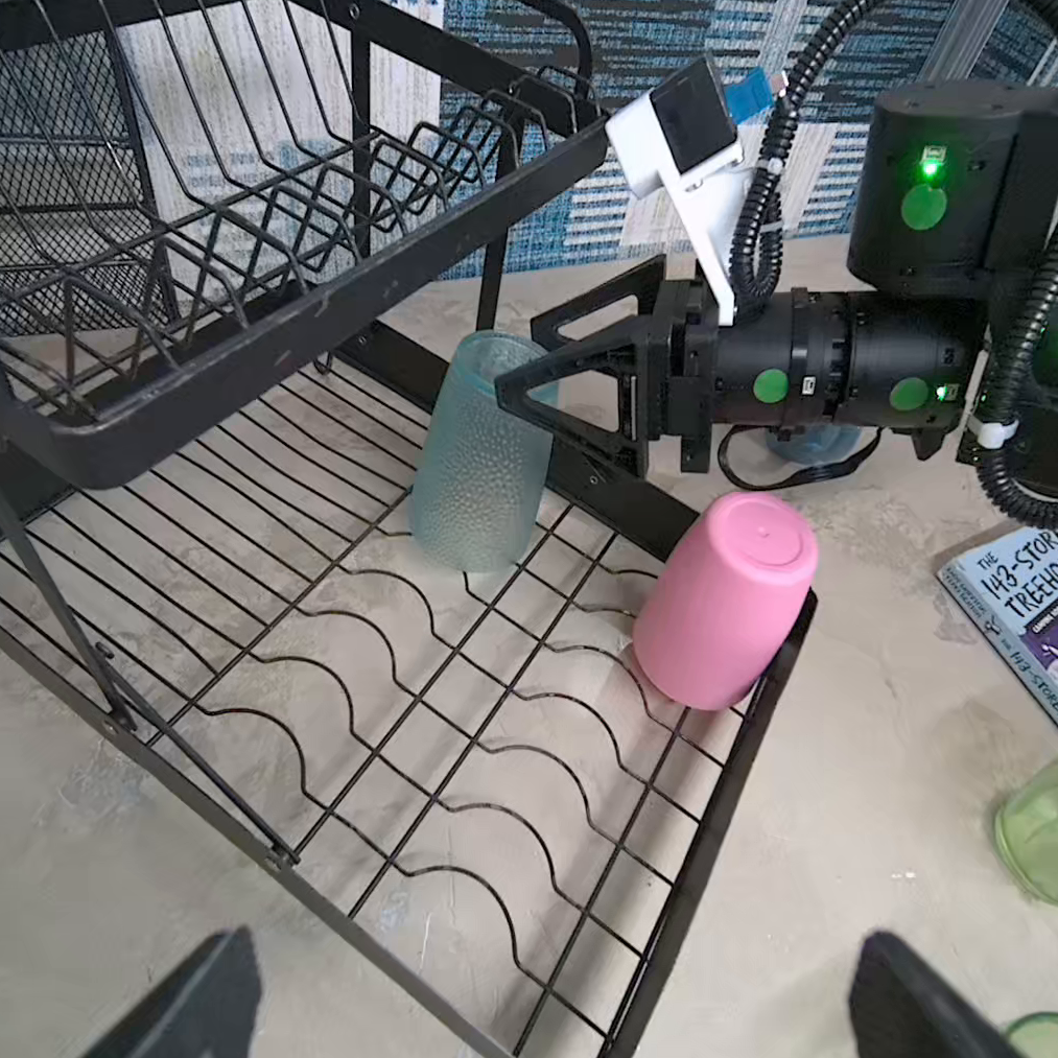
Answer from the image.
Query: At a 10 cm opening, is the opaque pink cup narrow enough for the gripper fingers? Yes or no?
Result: Yes
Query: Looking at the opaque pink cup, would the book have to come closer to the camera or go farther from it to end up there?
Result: Closer
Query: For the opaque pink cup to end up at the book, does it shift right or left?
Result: Right
